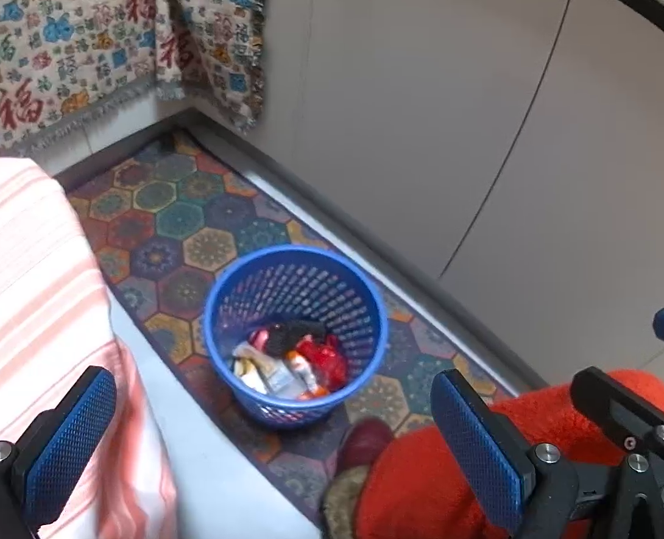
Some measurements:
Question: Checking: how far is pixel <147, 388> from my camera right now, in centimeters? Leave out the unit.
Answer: 64.7

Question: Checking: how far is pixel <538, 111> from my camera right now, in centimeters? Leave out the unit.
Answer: 43.7

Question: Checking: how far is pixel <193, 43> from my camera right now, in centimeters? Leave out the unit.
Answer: 74.9

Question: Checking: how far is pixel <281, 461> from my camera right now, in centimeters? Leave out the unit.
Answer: 61.8

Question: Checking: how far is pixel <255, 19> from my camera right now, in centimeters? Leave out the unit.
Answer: 64.2

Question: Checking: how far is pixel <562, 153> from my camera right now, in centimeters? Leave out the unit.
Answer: 44.6

